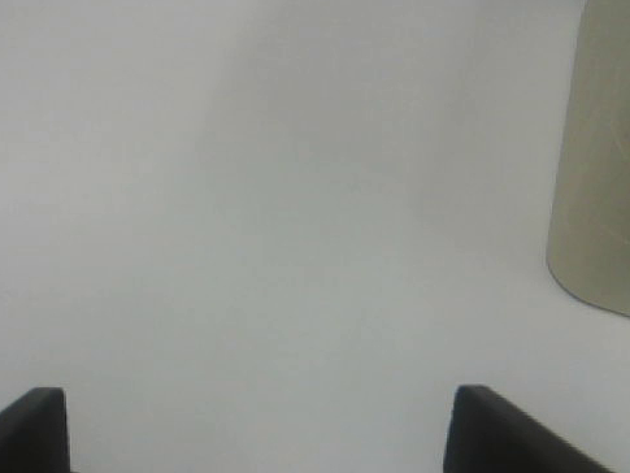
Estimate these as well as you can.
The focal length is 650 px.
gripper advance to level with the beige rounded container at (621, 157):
20.1 centimetres
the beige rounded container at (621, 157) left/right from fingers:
right by 17.5 centimetres
